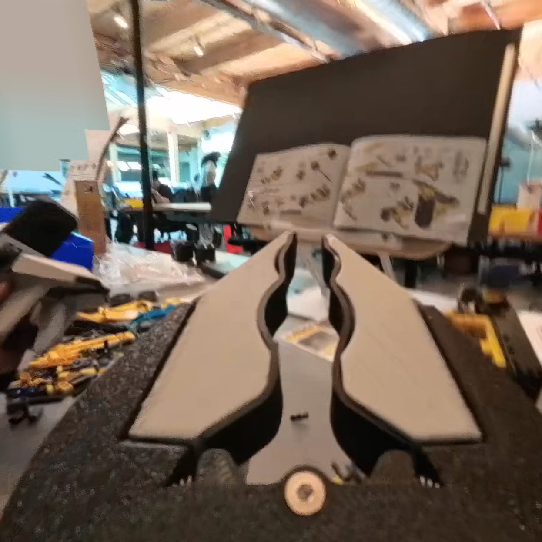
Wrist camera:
> Is the distance from the camera to point (124, 343) greater than the distance to point (162, 422)?
Yes
> Depth of point (249, 152) from the viewer? In centimeters, please.
63 centimetres
> How far back from the lens is point (300, 194)? In centimeters, please.
52 centimetres
> what's the real distance point (79, 197) to point (300, 194)
In centimeters, please.
76 centimetres
> Give me the direct distance from point (430, 288) to point (249, 152). In centimeters, please.
314 centimetres
> How far apart, point to point, are point (124, 343) and point (265, 80)? In centimeters, please.
51 centimetres
